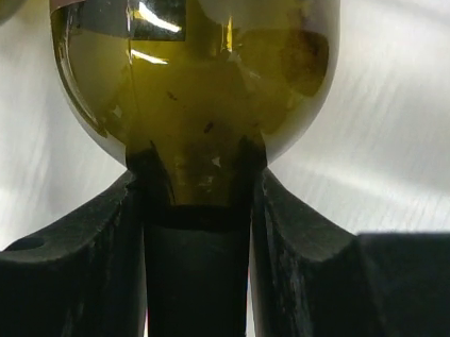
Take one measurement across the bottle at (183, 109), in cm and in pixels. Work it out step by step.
True size ≈ 6.1 cm
Endpoints: (74, 109), (319, 109)
Size in the image = 319 − 74 = 245 px
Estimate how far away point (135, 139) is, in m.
0.095
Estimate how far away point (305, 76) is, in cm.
9.5
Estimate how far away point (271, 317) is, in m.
0.079
